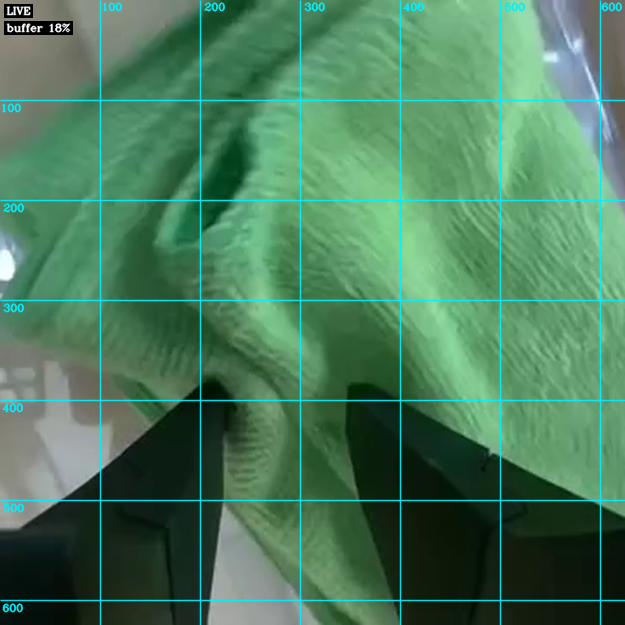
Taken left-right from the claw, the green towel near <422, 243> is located 2.3 centimetres to the right.
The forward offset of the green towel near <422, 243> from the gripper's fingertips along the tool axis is 0.7 centimetres.
